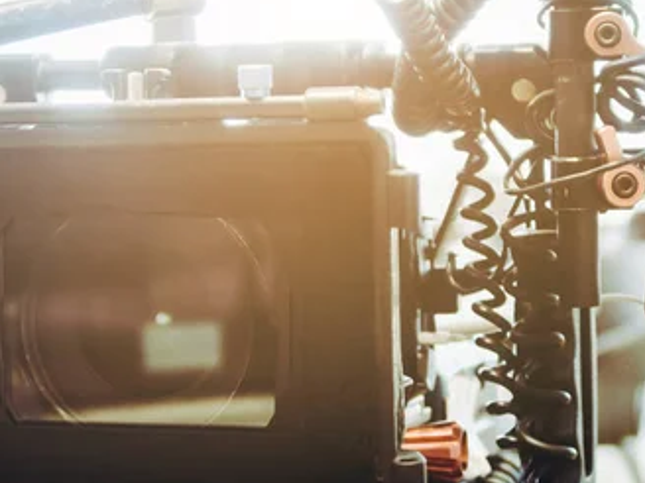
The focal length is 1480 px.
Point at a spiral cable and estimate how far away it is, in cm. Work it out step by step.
Pixel: (484, 262)
Edge pixels: (469, 130), (502, 413)
Size in the image = sqrt((502 - 469)^2 + (413 - 130)^2) = 285 px
Physical size ≈ 10.4 cm
Distance from the camera = focal length * physical size / size in the image = 1480 * 10.4 / 285 = 54.0 cm
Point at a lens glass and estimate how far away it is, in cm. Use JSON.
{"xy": [138, 322], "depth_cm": 53.5}
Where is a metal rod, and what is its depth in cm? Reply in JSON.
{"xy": [107, 112], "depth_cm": 47.2}
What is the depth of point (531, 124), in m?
0.527
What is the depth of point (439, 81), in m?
0.510
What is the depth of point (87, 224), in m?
0.539
